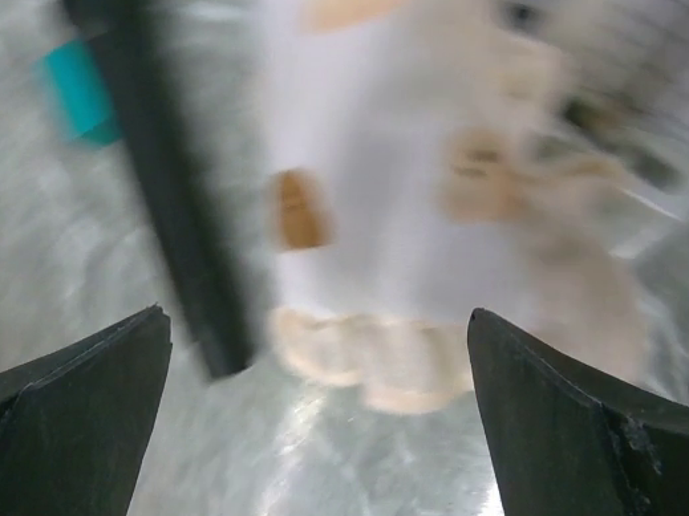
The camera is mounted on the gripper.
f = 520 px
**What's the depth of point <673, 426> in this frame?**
I'd estimate 7 cm.

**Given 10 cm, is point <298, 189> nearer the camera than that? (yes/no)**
no

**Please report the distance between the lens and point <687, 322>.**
About 23 cm from the camera.

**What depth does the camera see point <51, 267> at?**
I'd estimate 30 cm.

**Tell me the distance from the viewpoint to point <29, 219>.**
30 cm from the camera.

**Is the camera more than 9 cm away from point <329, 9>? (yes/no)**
yes

